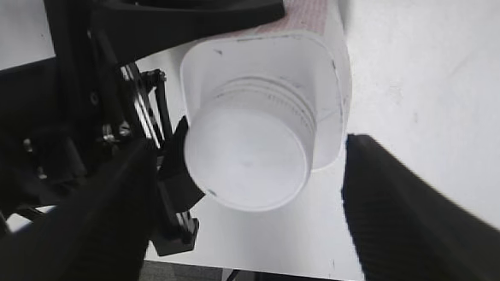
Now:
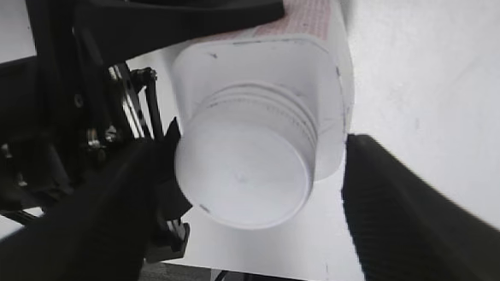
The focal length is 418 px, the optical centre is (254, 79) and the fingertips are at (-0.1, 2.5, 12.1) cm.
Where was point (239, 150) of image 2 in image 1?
[243, 135]
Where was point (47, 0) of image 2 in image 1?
[64, 3]
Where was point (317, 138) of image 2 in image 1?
[315, 126]
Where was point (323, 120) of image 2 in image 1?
[321, 109]
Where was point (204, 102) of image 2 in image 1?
[211, 93]
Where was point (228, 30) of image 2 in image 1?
[232, 29]
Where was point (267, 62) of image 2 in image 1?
[268, 57]
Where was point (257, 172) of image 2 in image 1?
[260, 155]
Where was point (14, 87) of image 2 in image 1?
[32, 83]
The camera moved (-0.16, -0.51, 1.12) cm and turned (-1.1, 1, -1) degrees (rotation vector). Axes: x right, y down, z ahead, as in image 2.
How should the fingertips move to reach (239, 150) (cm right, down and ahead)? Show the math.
Same point in image 1: (243, 135)
Lens distortion: small
Without the rotation = (243, 135) rotated by (1.1, -1, 1) degrees = (235, 127)
Parallax in y = 127 − 150 = -23 px
Pixels from centre = 127 − 79 = 48 px
Depth = (focal length × move down − pixels from centre × move ahead) / parallax = (418 × (-0.51) − 48 × 1.12) / (-23) = (-213.18 − 53.76) / (-23) = -266.94 / (-23) = 11.6 cm
Right of the camera = (x − centre x) × depth / focal length = (239 − 254) × 11.6 / 418 = -0.4 cm
Down from the camera = (y − centre y) × depth / focal length = (150 − 79) × 11.6 / 418 = 2.0 cm
From the fingertips = (right, down, depth) − fingertips = (-0.4, 2.0, 11.6) − (-0.1, 2.5, 12.1) = (-0.3, -0.5, -0.5) cm
Between the fingers? yes
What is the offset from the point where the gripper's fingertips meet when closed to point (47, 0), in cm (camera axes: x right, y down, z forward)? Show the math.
Same point in image 1: (64, 3)
Lens distortion: small
Without the rotation = (64, 3) rotated by (1.1, -1, 1) degrees = (56, -9)
Parallax in x = 56 − 47 = 9 px, too small to triangulate
Depth ≈ 15.2 cm
Right of the camera = (x − centre x) × depth / focal length = (47 − 254) × 15.2 / 418 = -7.5 cm
Down from the camera = (y − centre y) × depth / focal length = (0 − 79) × 15.2 / 418 = -2.9 cm
From the fingertips = (right, down, depth) − fingertips = (-7.5, -2.9, 15.2) − (-0.1, 2.5, 12.1) = (-7.4, -5.4, 3.1) cm
Between the fingers? no
